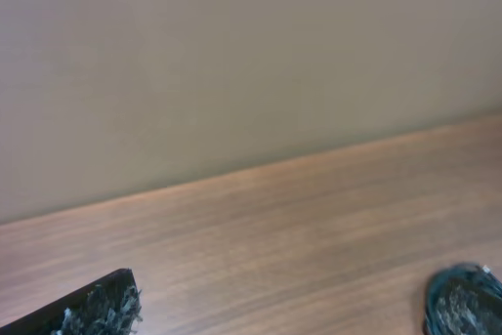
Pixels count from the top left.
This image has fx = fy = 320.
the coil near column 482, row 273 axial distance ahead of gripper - 21.2 cm.
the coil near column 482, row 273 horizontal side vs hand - Right.
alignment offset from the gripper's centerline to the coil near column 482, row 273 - Right: 22.5 cm, down: 19.3 cm.
